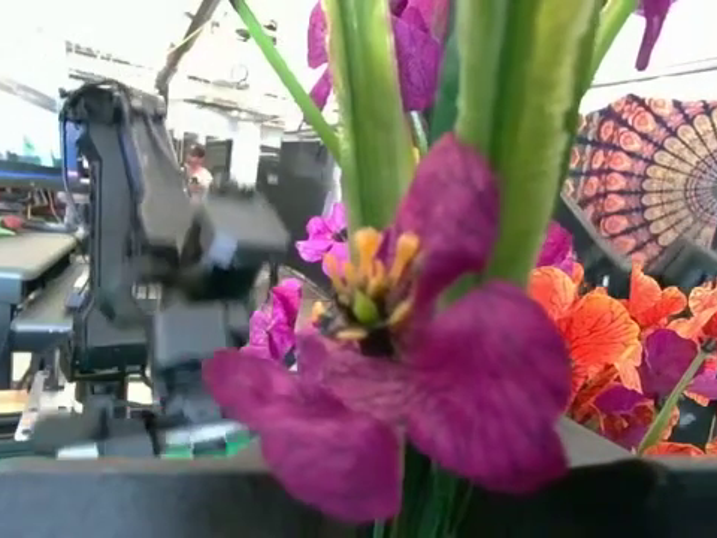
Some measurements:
In camera coordinates, the big purple bloom located at <418, 359> has a depth of 6.8 cm.
In camera coordinates, point <514, 54> has a depth of 6.3 cm.
In camera coordinates, point <675, 115> has a depth of 198.7 cm.
In camera coordinates, point <522, 244> has a depth of 6.9 cm.
In camera coordinates, point <238, 93> has a depth of 390.5 cm.
In camera coordinates, point <553, 27> has a depth of 6.2 cm.
